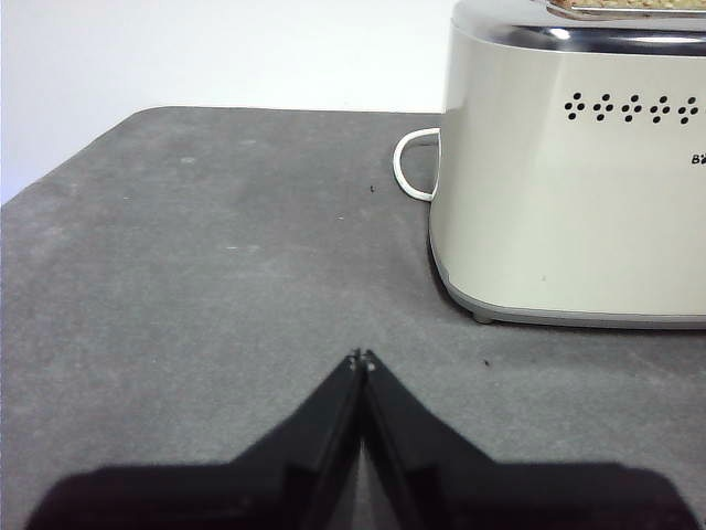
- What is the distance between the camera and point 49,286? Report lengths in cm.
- 34.7 cm
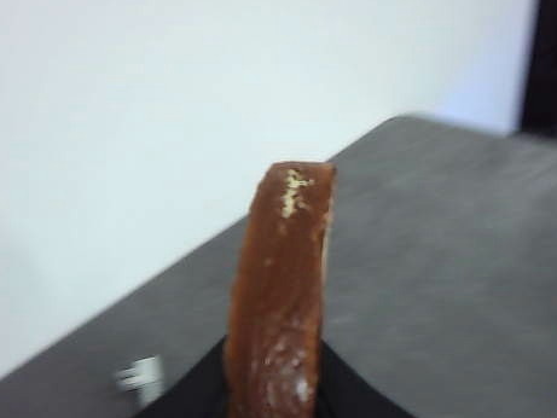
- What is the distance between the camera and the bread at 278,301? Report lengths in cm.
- 9.2 cm
